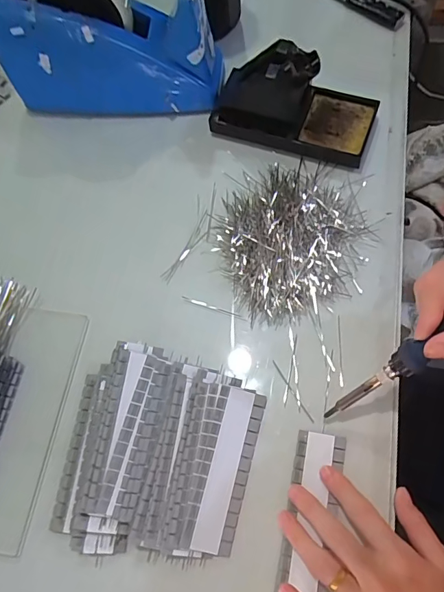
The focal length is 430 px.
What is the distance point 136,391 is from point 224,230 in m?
0.171

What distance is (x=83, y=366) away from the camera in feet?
1.272

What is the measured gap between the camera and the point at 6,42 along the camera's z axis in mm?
450

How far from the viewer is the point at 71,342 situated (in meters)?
0.400

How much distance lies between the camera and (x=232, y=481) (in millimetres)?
326

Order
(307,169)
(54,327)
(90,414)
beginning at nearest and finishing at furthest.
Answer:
1. (90,414)
2. (54,327)
3. (307,169)

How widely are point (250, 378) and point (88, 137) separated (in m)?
0.313

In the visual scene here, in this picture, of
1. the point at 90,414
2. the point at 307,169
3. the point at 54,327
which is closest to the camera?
the point at 90,414

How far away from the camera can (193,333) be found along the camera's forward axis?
383 millimetres

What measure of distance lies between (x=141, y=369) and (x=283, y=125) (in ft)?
0.921

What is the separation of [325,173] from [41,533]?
41.3cm

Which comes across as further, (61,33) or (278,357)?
(61,33)

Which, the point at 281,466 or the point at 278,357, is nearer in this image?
the point at 281,466

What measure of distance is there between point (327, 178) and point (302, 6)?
245 mm

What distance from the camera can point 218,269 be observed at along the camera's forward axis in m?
0.410

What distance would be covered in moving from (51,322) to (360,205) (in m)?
0.309

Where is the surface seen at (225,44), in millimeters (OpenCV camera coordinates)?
(6, -283, 529)

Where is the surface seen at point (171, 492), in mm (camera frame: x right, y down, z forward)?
(-38, 151, 319)

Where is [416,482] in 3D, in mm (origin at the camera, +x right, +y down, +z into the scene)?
(217, 208, 443)

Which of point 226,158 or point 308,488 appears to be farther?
point 226,158

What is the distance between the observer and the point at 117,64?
46.0 cm

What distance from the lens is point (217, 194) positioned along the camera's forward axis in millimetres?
445

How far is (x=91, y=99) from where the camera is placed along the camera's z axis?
0.494 metres
